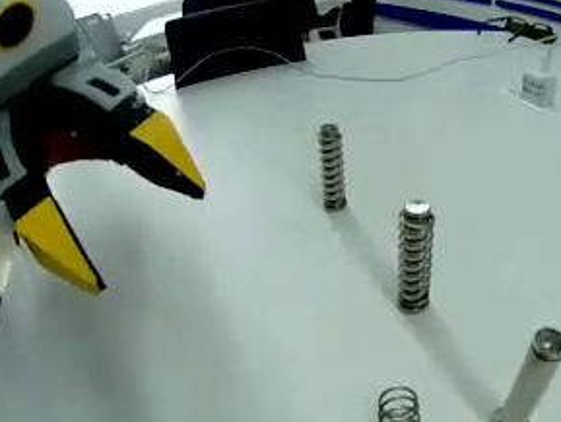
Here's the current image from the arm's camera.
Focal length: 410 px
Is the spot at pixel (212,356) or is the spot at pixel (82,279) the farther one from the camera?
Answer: The spot at pixel (212,356).
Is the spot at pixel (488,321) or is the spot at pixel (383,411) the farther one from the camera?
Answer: The spot at pixel (488,321).
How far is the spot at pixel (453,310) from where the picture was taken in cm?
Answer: 18.3 centimeters.
